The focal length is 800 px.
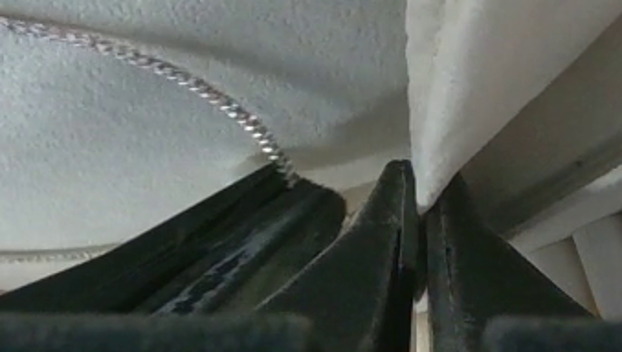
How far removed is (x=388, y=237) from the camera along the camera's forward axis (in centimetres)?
10.3

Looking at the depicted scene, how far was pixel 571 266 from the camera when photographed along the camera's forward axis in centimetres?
13.4

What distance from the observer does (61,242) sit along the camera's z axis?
7.77 inches

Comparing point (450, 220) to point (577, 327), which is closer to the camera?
point (577, 327)

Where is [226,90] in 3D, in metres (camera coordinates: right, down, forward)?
(-0.014, -0.014, 0.137)

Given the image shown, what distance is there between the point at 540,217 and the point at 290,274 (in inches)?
1.69

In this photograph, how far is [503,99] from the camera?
0.340ft

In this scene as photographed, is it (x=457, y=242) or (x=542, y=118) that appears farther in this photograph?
(x=542, y=118)

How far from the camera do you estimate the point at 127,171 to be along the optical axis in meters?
0.164

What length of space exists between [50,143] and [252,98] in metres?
0.041

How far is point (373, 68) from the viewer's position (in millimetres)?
130

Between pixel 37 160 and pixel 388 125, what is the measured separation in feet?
0.218

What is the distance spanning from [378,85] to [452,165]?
0.101 feet

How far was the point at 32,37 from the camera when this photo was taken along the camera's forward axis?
0.123 metres

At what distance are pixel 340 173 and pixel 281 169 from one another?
0.018m

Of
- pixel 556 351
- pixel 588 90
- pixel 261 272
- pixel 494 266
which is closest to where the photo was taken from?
pixel 556 351

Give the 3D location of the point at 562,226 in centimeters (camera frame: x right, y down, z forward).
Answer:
(4.1, 0.8, 12.8)

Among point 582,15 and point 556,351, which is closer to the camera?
point 556,351

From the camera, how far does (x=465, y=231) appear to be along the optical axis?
10.4 centimetres

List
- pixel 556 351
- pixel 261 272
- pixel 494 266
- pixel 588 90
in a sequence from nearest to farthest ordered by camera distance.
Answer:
pixel 556 351 → pixel 494 266 → pixel 588 90 → pixel 261 272

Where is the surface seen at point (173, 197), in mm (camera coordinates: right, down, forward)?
(-28, 4, 175)

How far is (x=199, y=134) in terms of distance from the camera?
15.0 centimetres
